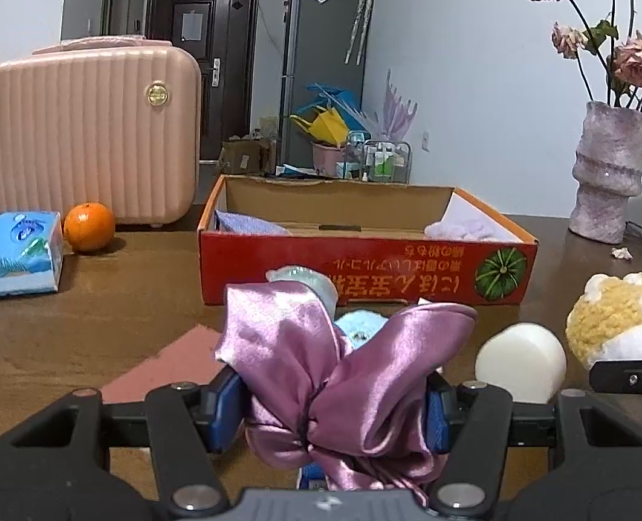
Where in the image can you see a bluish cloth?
(249, 222)

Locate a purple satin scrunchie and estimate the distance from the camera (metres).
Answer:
(340, 370), 0.125 metres

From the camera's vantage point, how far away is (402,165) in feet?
7.199

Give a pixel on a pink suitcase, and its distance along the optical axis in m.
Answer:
(92, 140), 0.502 m

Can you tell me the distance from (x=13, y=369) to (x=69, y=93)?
14.05 inches

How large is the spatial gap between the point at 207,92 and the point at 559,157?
13.660ft

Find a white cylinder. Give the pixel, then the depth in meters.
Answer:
(521,361), 0.273 meters

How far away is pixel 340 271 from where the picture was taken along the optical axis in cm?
40.4

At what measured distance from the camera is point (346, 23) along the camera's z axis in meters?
2.846

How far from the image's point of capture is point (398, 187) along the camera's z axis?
0.615 m

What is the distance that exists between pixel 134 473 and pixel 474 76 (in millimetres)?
1703

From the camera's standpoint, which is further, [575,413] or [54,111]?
[54,111]

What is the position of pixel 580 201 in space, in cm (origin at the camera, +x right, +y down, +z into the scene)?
(46.5, -10.6, 71.5)

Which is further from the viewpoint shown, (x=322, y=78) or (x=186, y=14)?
(x=186, y=14)

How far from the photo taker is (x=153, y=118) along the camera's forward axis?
51.1 centimetres

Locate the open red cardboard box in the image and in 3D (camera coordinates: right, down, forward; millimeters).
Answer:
(370, 267), at (44, 7, 406)

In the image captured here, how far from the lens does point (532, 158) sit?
1232 millimetres

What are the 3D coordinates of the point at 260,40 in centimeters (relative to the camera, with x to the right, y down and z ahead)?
(-65.6, -233.9, 437.9)

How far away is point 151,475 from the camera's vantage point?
218 mm

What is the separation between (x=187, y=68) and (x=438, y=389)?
509mm

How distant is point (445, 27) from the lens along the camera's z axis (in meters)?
1.749

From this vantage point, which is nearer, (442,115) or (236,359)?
(236,359)
